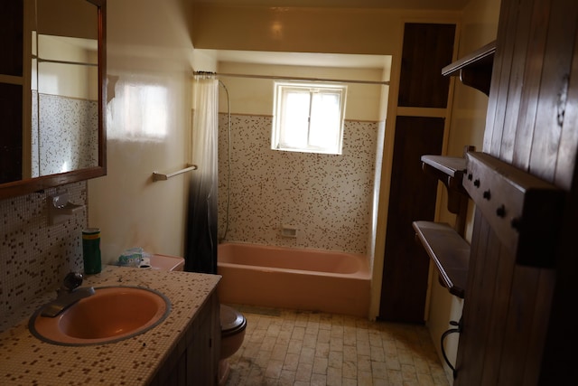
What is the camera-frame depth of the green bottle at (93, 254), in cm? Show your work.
Opposite edges: (91, 228), (92, 275)
True size parallel to the image plane ≈ 20.9 cm
Size in the image = √((92 - 91)² + (275 - 228)²) = 47 px
Focal length ≈ 400 px
Distance from the camera = focal length · true size / size in the image = 400 · 20.9 / 47 = 177.9 cm
